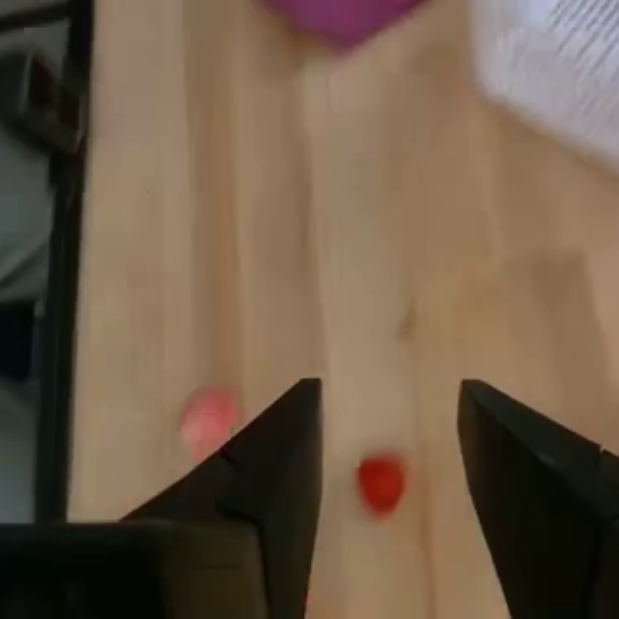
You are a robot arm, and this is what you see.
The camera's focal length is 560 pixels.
[INFO] the red berry at (382, 466) grip opening: 0.021 meters
[INFO] lens-to-red berry at (382, 466) distance: 0.261 meters
